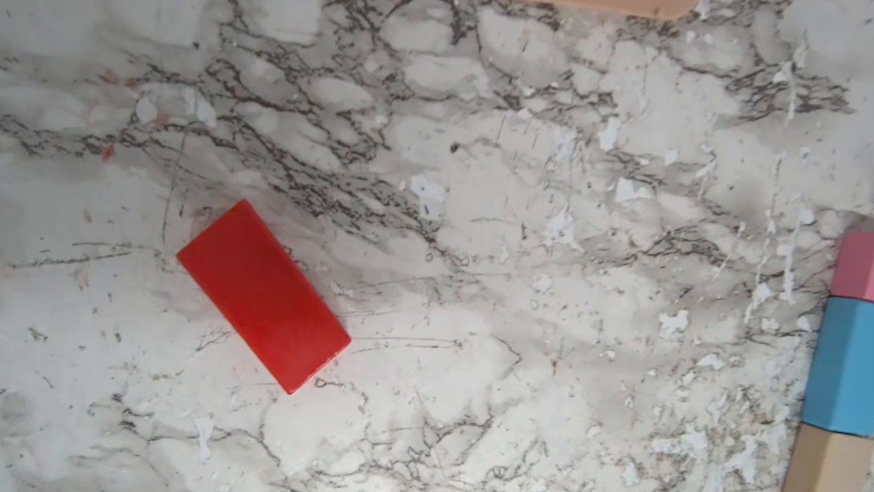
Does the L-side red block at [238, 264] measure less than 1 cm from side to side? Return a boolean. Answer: false
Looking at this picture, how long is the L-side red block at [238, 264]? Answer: 6.0 cm
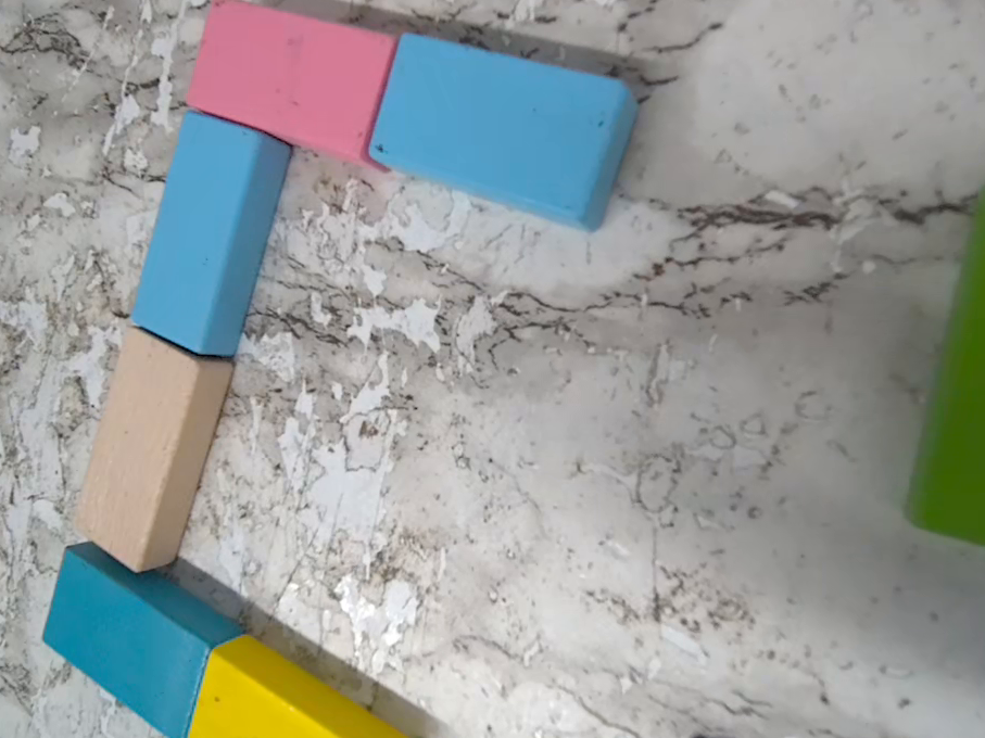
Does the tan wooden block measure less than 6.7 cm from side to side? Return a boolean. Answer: true
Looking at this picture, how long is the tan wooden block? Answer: 6.0 cm
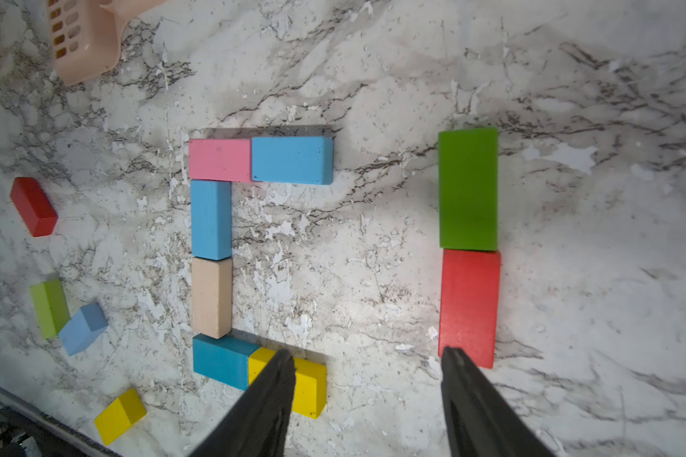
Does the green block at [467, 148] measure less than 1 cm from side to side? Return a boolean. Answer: false
